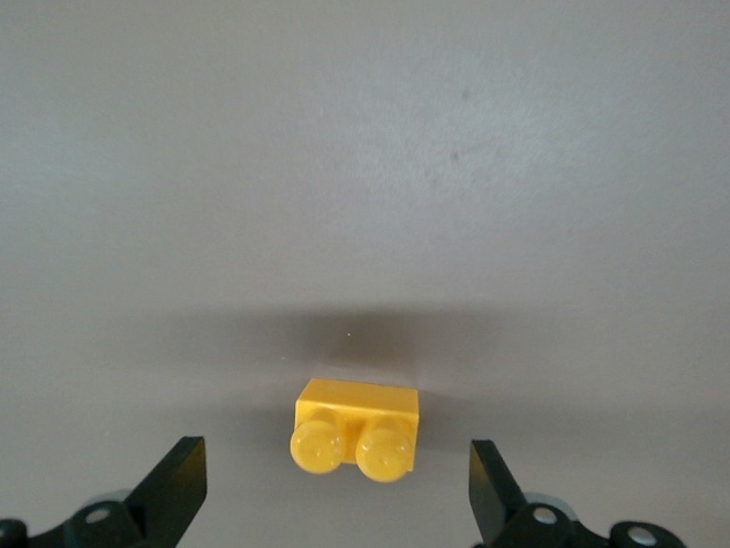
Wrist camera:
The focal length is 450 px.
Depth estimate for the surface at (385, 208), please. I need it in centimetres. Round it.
24 centimeters.
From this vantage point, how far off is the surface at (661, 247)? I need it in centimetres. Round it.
23 centimeters.
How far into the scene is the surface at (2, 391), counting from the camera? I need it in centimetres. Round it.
27 centimeters.
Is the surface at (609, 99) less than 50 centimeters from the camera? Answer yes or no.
Yes.
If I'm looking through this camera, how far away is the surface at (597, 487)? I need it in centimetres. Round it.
25 centimeters.
